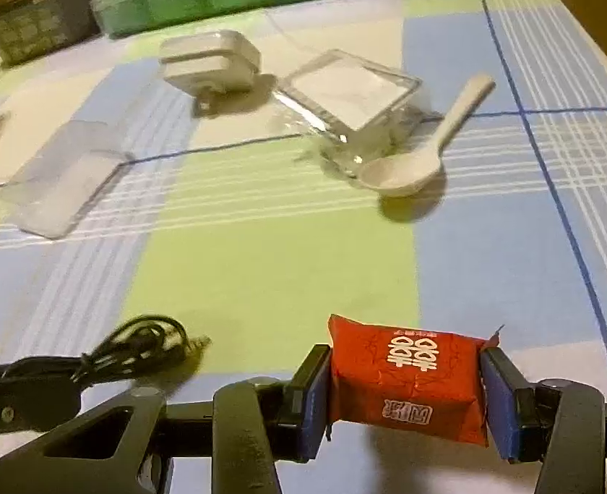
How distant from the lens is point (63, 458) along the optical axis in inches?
2.72

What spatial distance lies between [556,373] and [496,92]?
0.702ft

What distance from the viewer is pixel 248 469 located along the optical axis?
0.07 m

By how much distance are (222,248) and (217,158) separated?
86 millimetres

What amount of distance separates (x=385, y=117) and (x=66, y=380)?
0.21 metres

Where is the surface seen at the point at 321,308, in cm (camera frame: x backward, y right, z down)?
(-24.0, 0.8, 2.7)

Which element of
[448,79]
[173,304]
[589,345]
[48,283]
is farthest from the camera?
[448,79]

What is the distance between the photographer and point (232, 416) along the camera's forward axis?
0.288 feet

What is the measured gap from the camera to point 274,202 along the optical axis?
300mm

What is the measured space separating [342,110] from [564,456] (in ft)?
0.83

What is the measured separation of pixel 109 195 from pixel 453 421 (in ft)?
0.94

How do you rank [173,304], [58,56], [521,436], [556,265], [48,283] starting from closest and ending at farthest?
[521,436] → [556,265] → [173,304] → [48,283] → [58,56]

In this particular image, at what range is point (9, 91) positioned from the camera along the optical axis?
1.776 feet

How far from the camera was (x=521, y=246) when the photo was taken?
23.8 centimetres

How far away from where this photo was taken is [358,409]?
132mm

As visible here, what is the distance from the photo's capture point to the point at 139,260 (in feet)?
0.95

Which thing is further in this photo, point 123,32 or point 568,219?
point 123,32

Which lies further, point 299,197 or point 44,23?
point 44,23

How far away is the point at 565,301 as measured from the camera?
210 millimetres

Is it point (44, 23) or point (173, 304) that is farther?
point (44, 23)

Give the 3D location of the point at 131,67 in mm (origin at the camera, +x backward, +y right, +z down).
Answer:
(-488, -172, -169)

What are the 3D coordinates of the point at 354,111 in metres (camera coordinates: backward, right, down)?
(-0.295, 0.027, -0.076)

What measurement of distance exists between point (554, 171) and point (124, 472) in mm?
268
